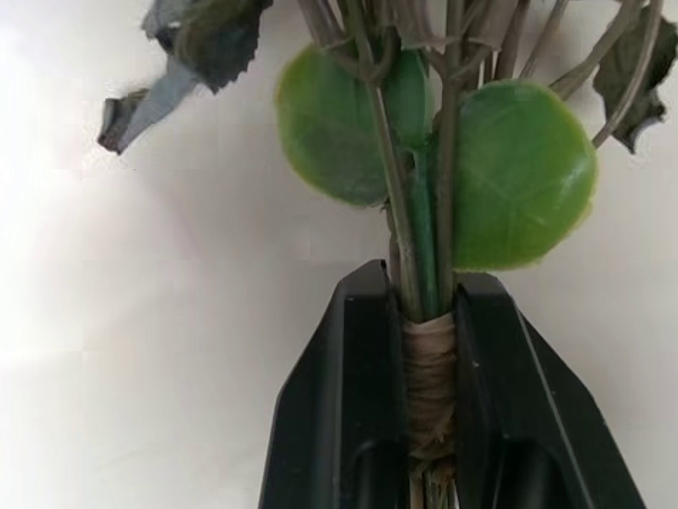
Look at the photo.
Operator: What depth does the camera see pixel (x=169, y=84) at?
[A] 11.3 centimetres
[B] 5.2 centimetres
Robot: [A]
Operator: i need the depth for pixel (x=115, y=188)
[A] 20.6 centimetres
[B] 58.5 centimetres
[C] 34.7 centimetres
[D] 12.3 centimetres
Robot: [D]
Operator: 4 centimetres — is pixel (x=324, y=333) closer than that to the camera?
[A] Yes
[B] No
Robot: [B]
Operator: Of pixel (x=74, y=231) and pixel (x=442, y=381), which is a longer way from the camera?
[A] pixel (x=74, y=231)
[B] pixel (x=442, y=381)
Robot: [A]
